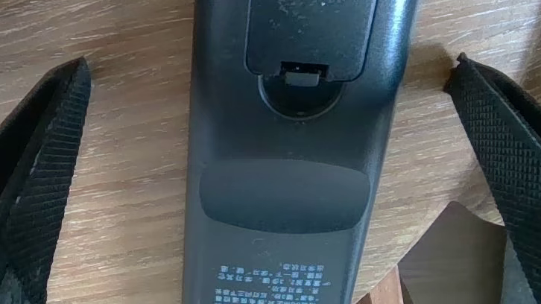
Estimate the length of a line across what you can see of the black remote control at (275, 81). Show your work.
Real span ≈ 4.7 cm
Opposite edges: (191, 77), (400, 87)
Span in the image = √((400 − 191)² + (87 − 77)²) = 209 px
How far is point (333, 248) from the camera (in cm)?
12.5
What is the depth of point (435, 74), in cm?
12.9
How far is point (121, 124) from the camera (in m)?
0.138
